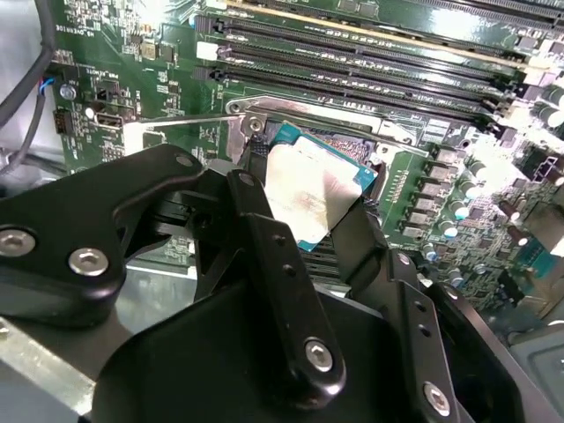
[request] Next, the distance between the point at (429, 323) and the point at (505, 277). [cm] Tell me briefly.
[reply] Around 18.8 centimetres, point to point.
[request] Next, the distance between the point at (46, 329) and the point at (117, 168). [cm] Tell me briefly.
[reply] Around 4.2 centimetres, point to point.
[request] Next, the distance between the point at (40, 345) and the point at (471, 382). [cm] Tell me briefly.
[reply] Around 9.8 centimetres, point to point.
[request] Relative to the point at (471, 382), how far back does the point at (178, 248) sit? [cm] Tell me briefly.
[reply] The point at (178, 248) is farther by 14.8 centimetres.
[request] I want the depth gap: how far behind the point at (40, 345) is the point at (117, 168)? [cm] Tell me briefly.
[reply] The point at (117, 168) sits 3.1 centimetres further back.
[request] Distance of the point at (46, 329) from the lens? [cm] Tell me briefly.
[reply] About 5.8 centimetres from the camera.
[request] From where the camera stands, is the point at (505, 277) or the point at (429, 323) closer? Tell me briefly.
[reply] Looks like the point at (429, 323).
